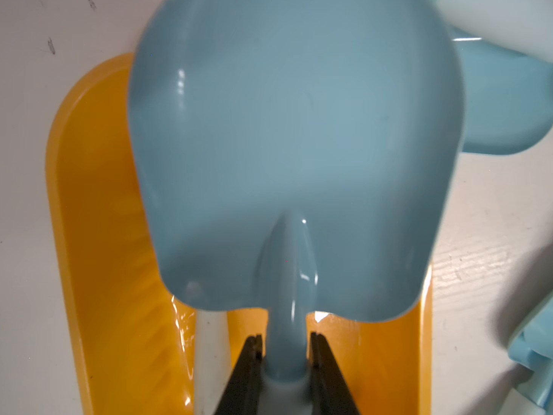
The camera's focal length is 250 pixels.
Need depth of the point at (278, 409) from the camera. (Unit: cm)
The depth is 6.4 cm.

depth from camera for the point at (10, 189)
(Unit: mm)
Around 193 mm.

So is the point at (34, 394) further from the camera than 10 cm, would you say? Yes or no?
yes

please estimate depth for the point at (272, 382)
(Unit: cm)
I'd say 7.1 cm.

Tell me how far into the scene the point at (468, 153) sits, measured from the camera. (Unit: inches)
6.1 in from the camera.

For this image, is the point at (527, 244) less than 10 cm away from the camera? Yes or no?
no

